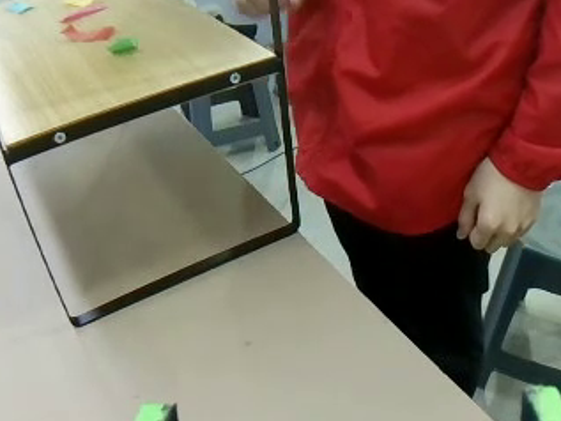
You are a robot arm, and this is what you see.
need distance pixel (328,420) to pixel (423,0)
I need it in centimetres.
~36.3 centimetres
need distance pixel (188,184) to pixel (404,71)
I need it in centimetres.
~23.7 centimetres
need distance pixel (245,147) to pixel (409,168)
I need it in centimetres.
~173.7 centimetres
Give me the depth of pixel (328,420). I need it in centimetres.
~39.2 centimetres
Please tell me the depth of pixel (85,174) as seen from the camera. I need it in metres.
~0.665 metres
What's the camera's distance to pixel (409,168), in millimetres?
~630 millimetres
